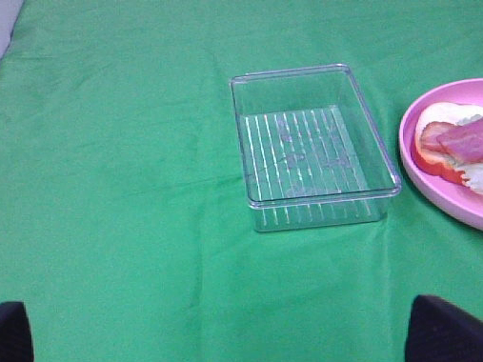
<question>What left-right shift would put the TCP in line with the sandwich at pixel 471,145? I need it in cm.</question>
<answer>Looks like 24.4 cm right.</answer>
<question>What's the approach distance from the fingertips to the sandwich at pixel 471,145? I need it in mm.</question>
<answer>Roughly 335 mm.</answer>
